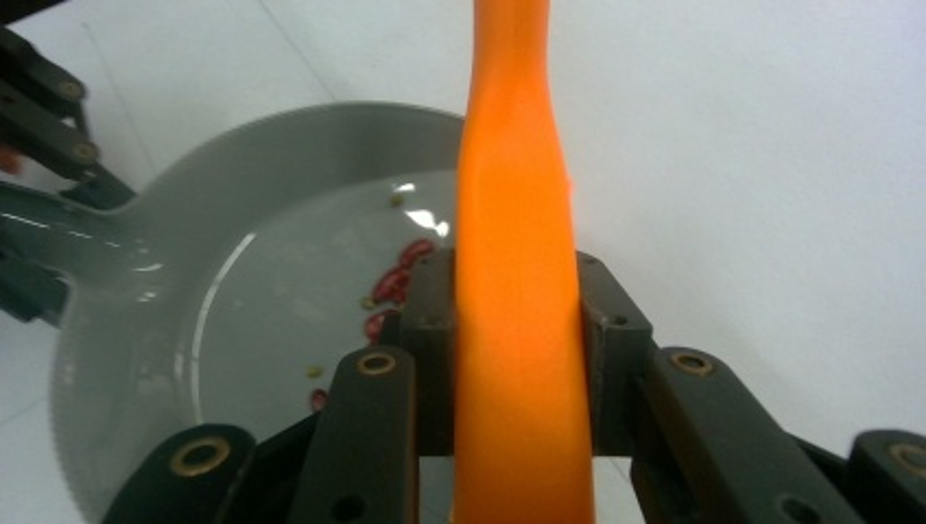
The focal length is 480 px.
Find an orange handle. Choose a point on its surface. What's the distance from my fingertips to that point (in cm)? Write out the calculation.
Where the fingertips would meet: pixel (499, 289), depth ≈ 11.2 cm
Orange handle: pixel (523, 448), depth ≈ 7.4 cm
Forward = object depth - fingertip depth = 7.4 - 11.2 = -3.8 cm
Right of the fingertips ≈ 0.1 cm
Down from the fingertips ≈ 2.3 cm
Distance = sqrt(forward^2 + right^2 + down^2) = sqrt((-3.8)^2 + 0.1^2 + 2.3^2) = 4.4 cm
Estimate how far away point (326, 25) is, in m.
0.261
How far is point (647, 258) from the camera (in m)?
0.183
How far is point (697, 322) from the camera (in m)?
0.171
